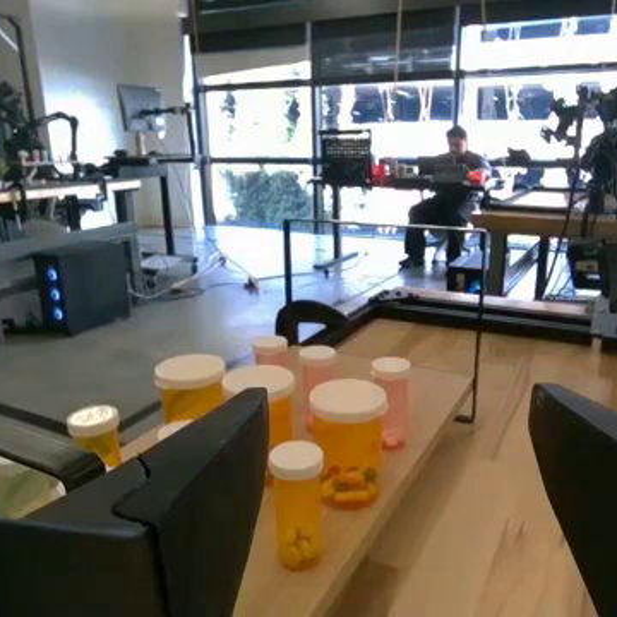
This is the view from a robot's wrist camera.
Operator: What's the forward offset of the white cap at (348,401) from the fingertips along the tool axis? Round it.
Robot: 19 cm
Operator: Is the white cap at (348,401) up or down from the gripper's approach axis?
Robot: down
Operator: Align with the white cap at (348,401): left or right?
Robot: left
